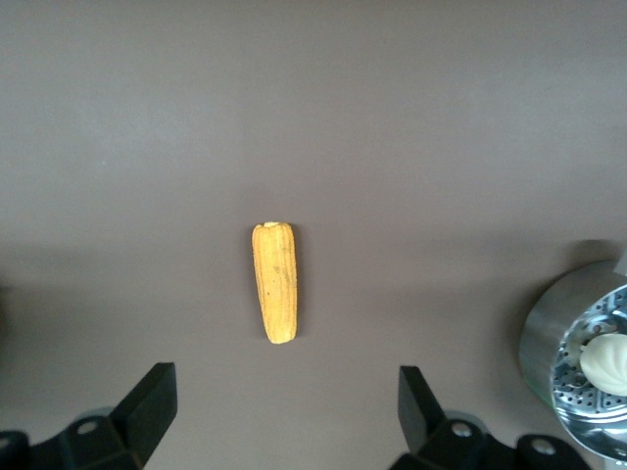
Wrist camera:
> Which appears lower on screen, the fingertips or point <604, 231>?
The fingertips are lower in the photo.
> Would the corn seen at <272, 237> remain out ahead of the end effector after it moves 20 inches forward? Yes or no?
No
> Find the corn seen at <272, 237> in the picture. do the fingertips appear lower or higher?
The fingertips are lower in the picture.
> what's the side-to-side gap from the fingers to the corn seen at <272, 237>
From here, 38 millimeters left.
